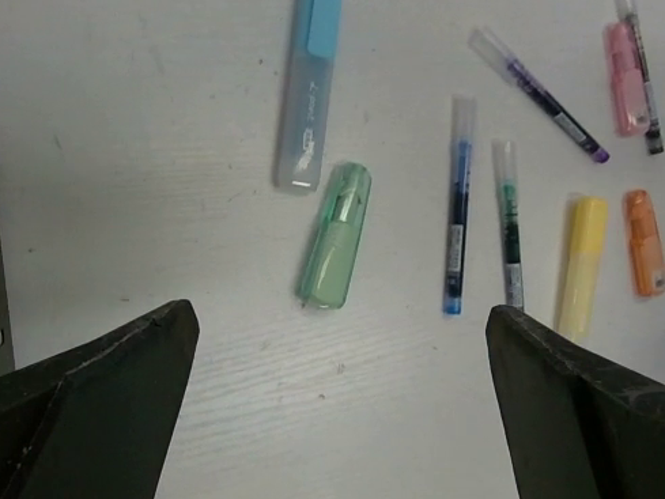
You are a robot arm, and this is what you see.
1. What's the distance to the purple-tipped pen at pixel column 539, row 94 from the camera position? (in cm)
Approximately 36.8 cm.
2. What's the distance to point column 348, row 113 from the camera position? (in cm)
Approximately 31.8 cm.
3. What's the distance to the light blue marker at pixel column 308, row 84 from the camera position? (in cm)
Approximately 29.5 cm.
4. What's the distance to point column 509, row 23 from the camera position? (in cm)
Approximately 36.4 cm.
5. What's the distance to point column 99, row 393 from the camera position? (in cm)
Approximately 10.0 cm.
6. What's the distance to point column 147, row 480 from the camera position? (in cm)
Approximately 12.1 cm.
